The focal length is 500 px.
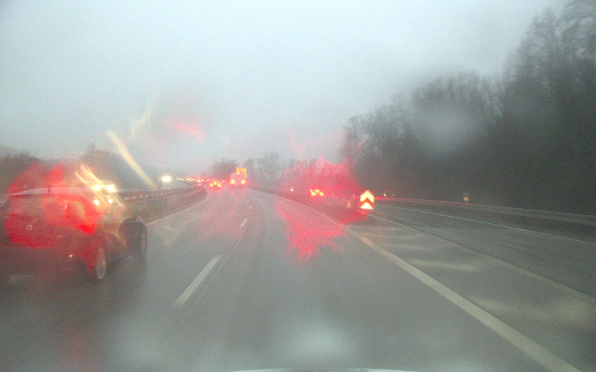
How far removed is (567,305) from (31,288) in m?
6.60

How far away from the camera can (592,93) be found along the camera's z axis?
5084cm

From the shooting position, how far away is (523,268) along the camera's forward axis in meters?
9.18

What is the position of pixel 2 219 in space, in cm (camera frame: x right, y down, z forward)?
(-357, 41, 595)

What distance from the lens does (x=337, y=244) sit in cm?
2111

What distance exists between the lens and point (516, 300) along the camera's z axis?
656cm

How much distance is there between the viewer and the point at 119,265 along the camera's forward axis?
868cm

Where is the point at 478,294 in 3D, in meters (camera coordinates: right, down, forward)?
(2.32, 1.41, 6.63)

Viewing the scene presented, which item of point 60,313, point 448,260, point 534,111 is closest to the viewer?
point 60,313

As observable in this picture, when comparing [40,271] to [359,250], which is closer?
[40,271]

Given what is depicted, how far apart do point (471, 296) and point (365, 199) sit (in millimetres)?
14365

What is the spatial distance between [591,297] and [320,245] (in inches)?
575

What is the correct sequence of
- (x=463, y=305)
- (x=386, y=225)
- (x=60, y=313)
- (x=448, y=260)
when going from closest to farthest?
(x=60, y=313), (x=463, y=305), (x=448, y=260), (x=386, y=225)

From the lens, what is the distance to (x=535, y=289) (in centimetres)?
714

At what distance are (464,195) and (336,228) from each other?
37.7ft

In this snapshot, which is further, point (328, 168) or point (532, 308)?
point (328, 168)

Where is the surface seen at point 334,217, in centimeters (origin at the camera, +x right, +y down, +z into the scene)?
(133, 139, 2119)

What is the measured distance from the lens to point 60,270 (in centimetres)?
637

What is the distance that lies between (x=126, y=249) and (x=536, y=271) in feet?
23.6

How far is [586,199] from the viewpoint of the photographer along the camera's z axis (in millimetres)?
24244

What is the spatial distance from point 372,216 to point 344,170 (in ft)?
7.04

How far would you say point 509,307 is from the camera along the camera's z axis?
6233mm

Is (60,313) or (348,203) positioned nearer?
(60,313)
